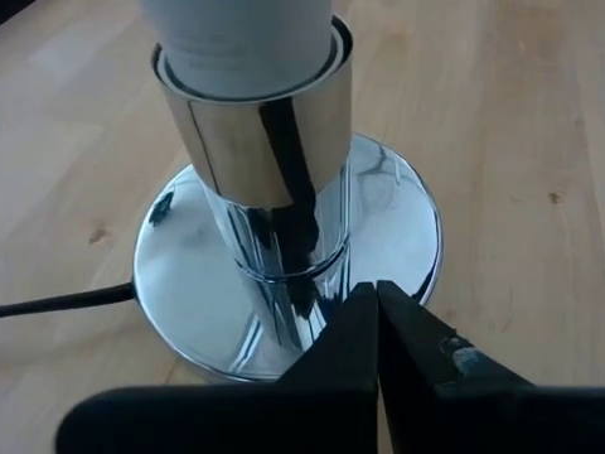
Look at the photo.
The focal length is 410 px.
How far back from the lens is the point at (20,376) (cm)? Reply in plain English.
In camera coordinates, the point at (20,376) has a depth of 15.5 centimetres.

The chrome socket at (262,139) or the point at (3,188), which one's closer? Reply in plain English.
Of the chrome socket at (262,139) and the point at (3,188), the one nearer the lens is the chrome socket at (262,139).

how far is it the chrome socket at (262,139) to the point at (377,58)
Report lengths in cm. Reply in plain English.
The chrome socket at (262,139) and the point at (377,58) are 18.9 centimetres apart.

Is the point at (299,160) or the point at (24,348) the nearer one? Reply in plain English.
Depth-wise, of the point at (299,160) and the point at (24,348), the nearer is the point at (299,160).

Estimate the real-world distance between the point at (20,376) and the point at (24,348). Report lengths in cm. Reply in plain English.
The direct distance between the point at (20,376) and the point at (24,348) works out to 1.1 centimetres.

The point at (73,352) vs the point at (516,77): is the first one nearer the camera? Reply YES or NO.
YES

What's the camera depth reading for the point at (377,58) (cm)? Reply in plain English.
Seen from the camera, the point at (377,58) lies at a depth of 24.2 centimetres.

